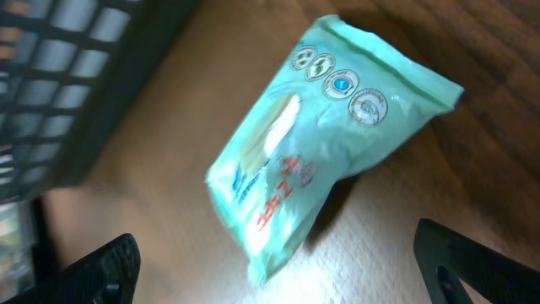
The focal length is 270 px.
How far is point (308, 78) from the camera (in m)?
0.124
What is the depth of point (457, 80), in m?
0.118
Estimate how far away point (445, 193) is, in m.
0.117
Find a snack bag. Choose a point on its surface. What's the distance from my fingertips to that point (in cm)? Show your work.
Where the fingertips would meet: pixel (266, 251), depth ≈ 9.5 cm
Snack bag: pixel (351, 97), depth ≈ 11.1 cm
Ahead = object depth − fingertip depth = 11.1 − 9.5 = 1.6 cm
Right of the fingertips ≈ 3.4 cm
Down from the fingertips ≈ -5.6 cm
Distance = √(ahead² + right² + down²) = √(1.6² + 3.4² + (-5.6)²) = 6.7 cm
